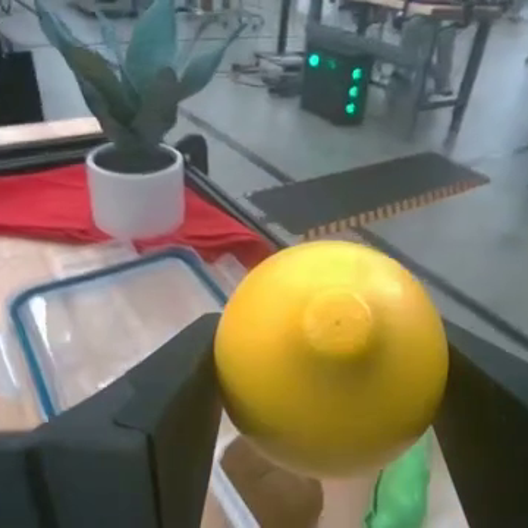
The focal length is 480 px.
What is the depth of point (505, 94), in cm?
412.0
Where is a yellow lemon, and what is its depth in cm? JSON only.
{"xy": [330, 360], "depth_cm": 7.6}
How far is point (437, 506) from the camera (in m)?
0.29
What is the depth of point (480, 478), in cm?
8.0
